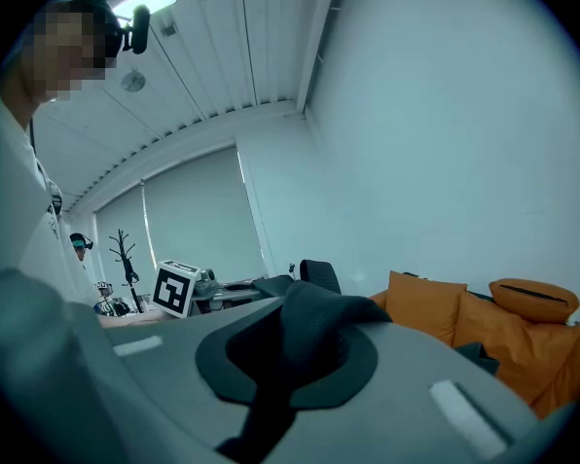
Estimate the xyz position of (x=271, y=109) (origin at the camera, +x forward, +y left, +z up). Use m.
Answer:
(1.738, 0.267, 1.753)

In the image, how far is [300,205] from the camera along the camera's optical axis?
6.032 feet

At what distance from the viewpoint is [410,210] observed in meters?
0.791

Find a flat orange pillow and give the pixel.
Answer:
(533, 300)

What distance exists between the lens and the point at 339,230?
6.067ft

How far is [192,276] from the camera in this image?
183mm

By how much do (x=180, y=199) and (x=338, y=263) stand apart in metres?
2.492

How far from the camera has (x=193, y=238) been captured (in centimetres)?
198.1

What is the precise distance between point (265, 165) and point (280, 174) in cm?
24.1

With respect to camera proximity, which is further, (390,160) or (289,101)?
(289,101)

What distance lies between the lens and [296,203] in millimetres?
1837

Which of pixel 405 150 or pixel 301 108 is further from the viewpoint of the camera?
pixel 301 108

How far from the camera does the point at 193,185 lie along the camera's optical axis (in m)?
1.970

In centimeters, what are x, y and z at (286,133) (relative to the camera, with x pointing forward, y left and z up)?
(183.6, 5.4, 137.7)

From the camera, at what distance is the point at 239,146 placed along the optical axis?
1.809 meters

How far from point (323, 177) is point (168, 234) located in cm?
248.6

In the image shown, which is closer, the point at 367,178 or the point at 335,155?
the point at 367,178

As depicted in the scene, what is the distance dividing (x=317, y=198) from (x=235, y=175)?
122.9 cm
